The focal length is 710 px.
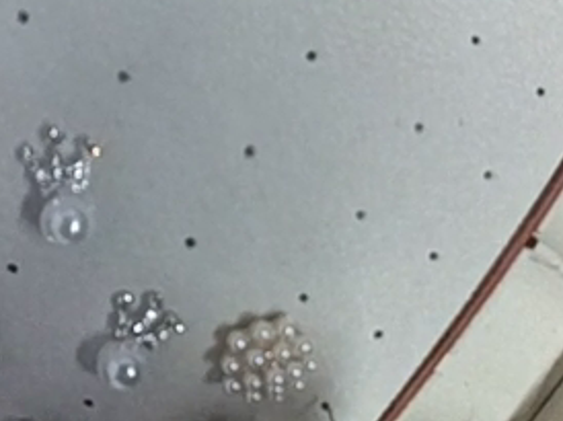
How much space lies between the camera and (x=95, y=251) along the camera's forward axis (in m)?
0.088

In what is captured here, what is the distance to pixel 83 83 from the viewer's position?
0.263ft

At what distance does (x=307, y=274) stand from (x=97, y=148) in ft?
0.111

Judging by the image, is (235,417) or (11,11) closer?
(11,11)

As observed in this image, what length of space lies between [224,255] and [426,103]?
0.111ft

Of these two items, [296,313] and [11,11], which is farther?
[296,313]

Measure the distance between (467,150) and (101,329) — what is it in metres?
0.056

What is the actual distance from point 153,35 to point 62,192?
0.022m

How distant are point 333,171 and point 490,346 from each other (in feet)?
0.221

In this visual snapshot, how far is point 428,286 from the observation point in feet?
0.343

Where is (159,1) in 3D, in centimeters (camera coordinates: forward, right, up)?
(7.9, -1.4, 2.4)

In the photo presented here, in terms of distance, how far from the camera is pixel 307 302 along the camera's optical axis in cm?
10.0

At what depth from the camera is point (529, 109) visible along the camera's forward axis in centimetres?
9.8

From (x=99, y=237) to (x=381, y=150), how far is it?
0.127ft

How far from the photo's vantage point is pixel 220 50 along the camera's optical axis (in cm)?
8.3

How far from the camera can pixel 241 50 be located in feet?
0.275

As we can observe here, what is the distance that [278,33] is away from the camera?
0.277 ft

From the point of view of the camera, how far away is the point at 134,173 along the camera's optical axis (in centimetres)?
8.6

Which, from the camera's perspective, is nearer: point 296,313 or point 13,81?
point 13,81

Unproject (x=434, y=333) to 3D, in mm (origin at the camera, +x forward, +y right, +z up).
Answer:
(108, 24, -20)

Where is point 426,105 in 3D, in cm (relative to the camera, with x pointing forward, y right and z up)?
(9.3, 2.0, 1.4)
